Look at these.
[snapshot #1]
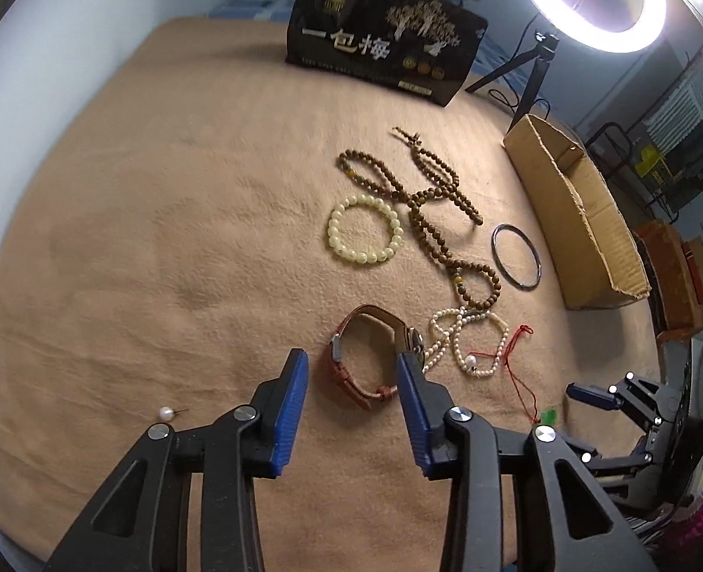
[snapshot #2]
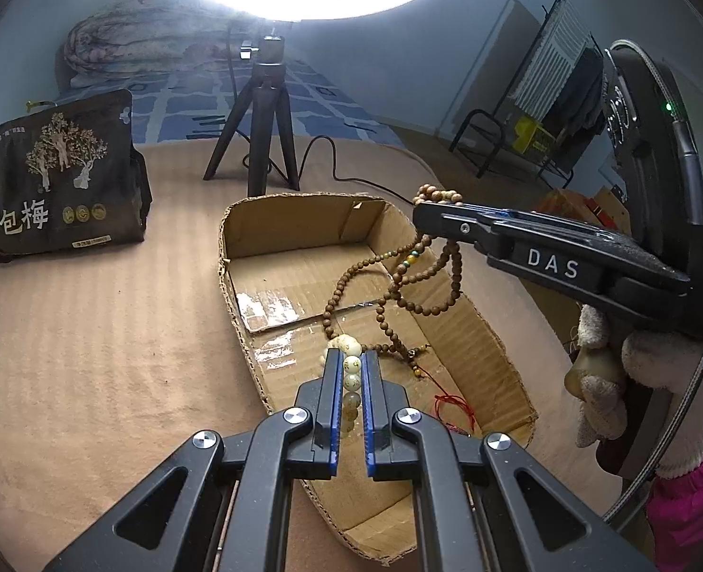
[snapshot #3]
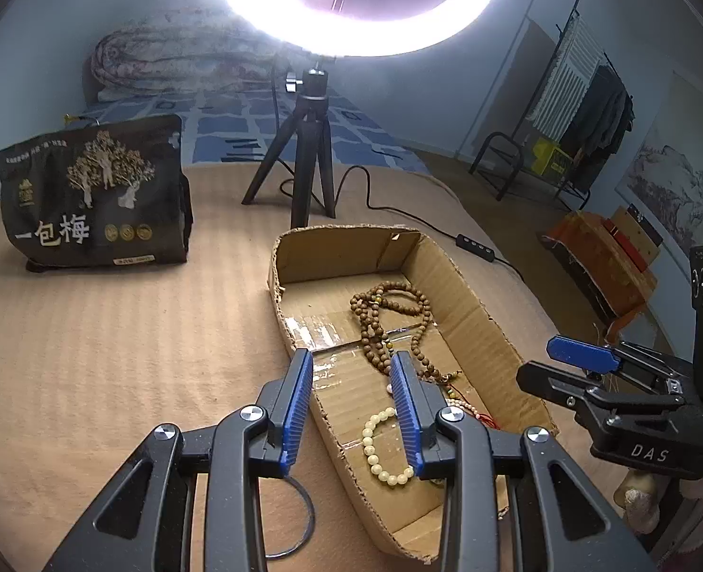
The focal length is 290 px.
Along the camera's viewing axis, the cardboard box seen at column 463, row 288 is 11 in out.
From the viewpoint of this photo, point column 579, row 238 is 48 in away.
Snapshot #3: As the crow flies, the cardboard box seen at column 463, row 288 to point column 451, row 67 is 71 in.
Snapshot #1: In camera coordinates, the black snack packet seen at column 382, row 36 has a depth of 10 in.
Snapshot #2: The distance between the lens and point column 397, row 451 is 3 in.
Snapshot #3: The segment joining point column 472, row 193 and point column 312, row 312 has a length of 63 in.
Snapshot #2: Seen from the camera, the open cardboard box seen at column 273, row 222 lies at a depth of 10 in.
